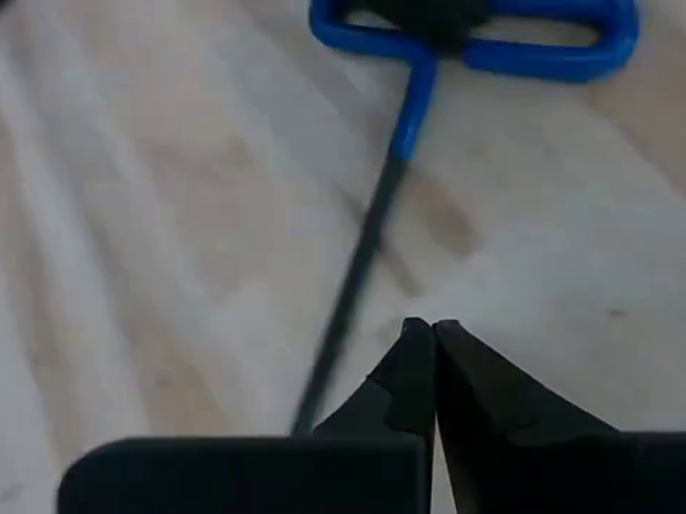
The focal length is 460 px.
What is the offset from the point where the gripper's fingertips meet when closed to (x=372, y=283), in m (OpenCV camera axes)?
(-0.013, -0.011, 0.033)

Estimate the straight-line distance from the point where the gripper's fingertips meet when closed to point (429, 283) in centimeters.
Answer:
2.8

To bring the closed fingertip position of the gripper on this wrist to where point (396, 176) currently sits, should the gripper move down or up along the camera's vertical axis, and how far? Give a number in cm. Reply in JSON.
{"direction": "up", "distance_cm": 4.4}

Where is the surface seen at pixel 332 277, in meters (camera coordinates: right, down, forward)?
(-0.003, 0.007, 0.148)

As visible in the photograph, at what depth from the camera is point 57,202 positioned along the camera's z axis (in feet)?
0.71

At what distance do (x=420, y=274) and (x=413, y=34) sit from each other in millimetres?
77

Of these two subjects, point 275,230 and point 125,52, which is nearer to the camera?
point 275,230

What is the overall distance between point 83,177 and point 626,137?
211mm

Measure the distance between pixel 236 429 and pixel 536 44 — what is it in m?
0.15

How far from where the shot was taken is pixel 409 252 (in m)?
0.14

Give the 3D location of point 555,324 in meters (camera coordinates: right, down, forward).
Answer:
(0.055, 0.018, 0.115)

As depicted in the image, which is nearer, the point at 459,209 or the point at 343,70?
the point at 459,209

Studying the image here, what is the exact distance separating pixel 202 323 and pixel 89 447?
6.7 cm

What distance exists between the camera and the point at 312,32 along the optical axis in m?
0.17

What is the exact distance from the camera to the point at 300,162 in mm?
161

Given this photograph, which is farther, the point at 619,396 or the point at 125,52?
the point at 125,52

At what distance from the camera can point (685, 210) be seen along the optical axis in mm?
106

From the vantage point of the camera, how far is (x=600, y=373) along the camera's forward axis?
0.11 metres

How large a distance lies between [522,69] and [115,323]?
0.561ft

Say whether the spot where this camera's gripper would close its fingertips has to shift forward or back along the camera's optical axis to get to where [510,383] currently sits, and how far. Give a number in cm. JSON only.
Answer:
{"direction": "back", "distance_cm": 3.8}

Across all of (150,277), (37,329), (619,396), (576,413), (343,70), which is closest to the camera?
(576,413)

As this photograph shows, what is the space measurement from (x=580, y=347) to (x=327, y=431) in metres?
0.08

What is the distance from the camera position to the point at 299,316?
15.0 centimetres

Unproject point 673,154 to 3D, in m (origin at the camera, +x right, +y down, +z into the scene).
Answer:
(0.085, -0.026, 0.110)

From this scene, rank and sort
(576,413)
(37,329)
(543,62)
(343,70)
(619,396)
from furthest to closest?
1. (37,329)
2. (343,70)
3. (543,62)
4. (619,396)
5. (576,413)

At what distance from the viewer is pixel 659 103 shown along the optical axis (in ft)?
0.37

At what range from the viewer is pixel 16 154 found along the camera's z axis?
0.781 feet
